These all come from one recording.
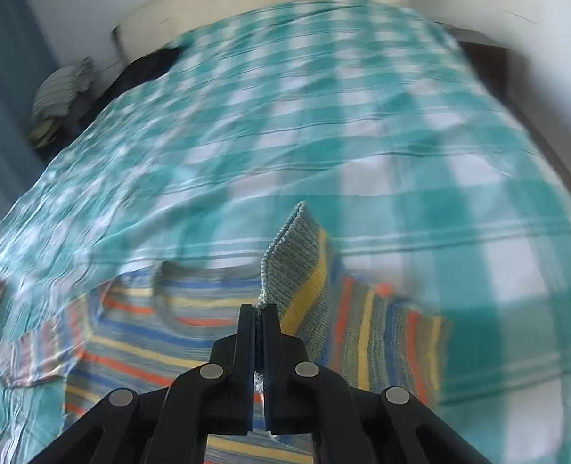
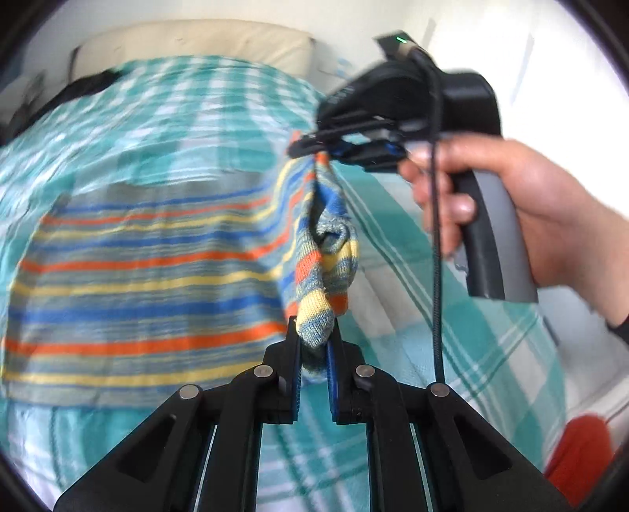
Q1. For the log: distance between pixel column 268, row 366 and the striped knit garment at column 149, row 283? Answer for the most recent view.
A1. I get 143 mm.

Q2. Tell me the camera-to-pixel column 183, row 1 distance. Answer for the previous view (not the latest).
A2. Pixel column 183, row 1 sits about 1077 mm away.

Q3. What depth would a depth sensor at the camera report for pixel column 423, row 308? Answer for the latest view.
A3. Approximately 231 mm.

